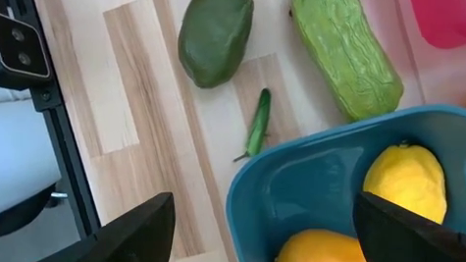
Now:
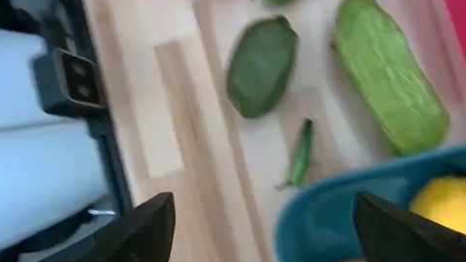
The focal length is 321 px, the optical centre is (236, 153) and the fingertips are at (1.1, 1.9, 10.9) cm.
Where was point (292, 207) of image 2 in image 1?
[245, 175]
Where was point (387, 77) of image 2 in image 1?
[342, 44]
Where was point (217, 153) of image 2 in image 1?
[173, 124]
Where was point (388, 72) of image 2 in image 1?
[342, 38]
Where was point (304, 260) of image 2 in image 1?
[262, 231]
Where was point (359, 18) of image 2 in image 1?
out of view
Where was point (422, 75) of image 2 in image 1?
[376, 41]
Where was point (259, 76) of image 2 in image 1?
[214, 43]
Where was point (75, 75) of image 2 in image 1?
[13, 41]
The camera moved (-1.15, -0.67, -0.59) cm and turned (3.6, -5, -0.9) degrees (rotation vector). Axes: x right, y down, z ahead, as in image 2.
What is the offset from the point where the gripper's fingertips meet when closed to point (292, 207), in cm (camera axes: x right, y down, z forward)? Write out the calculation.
Same point in image 1: (245, 175)
Lens distortion: small
Without the rotation = (245, 175) rotated by (-3.6, 5, 0.9) degrees = (273, 196)
Disparity in x = 273 - 292 = -19 px
Pixels from centre = 273 - 236 = 37 px
Depth = (focal length · move right - pixels from centre · move ahead) / disparity = (321 · (-1.15) - 37 · (-0.59)) / (-19) = (-369.15 - (-21.83)) / (-19) = -347.32 / (-19) = 18.3 cm
Right of the camera = (x - centre x) · depth / focal length = (292 - 236) · 18.3 / 321 = 3.2 cm
Down from the camera = (y - centre y) · depth / focal length = (207 - 153) · 18.3 / 321 = 3.1 cm
Offset = (right, down, depth) - fingertips = (3.2, 3.1, 18.3) - (1.1, 1.9, 10.9) = (2.1, 1.2, 7.4) cm
Is that point where the fingertips would close? no
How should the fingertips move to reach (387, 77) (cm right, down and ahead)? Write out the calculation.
Same point in image 1: (342, 44)
Lens distortion: small
Without the rotation = (342, 44) rotated by (-3.6, 5, 0.9) degrees = (373, 65)
Disparity in x = 373 - 387 = -14 px
Pixels from centre = 373 - 236 = 137 px
Depth = (focal length · move right - pixels from centre · move ahead) / disparity = (321 · (-1.15) - 137 · (-0.59)) / (-14) = (-369.15 - (-80.83)) / (-14) = -288.32 / (-14) = 20.6 cm
Right of the camera = (x - centre x) · depth / focal length = (387 - 236) · 20.6 / 321 = 9.7 cm
Down from the camera = (y - centre y) · depth / focal length = (77 - 153) · 20.6 / 321 = -4.9 cm
Offset = (right, down, depth) - fingertips = (9.7, -4.9, 20.6) - (1.1, 1.9, 10.9) = (8.6, -6.8, 9.7) cm
Is that point where the fingertips would close? no
